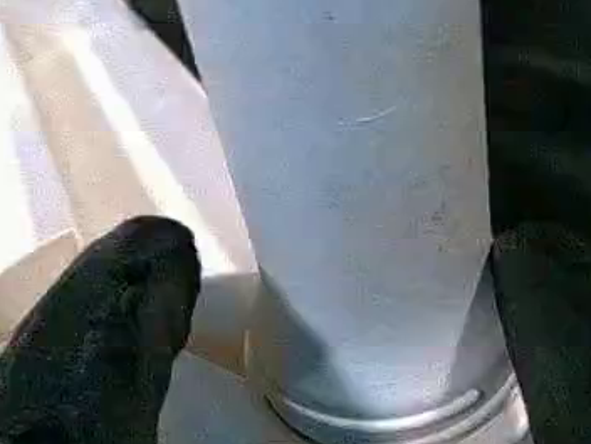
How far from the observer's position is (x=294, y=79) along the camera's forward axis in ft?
0.270

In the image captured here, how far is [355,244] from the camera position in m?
0.095

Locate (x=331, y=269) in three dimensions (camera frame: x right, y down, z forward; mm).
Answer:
(5, 7, 98)

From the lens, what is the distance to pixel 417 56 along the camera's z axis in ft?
0.269

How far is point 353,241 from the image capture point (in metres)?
0.094

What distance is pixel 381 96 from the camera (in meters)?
0.083

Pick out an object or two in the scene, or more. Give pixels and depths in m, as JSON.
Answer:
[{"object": "leg", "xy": [323, 84], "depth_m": 0.082}]

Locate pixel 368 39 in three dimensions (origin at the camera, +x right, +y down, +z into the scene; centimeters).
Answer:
(0.9, -2.2, 7.9)

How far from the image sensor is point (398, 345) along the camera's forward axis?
10.4 centimetres

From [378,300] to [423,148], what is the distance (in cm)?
2.5

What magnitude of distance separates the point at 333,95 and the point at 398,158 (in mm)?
13

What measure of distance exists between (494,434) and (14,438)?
8.1 cm

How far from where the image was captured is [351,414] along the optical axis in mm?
113

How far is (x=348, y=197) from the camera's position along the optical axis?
9.0cm
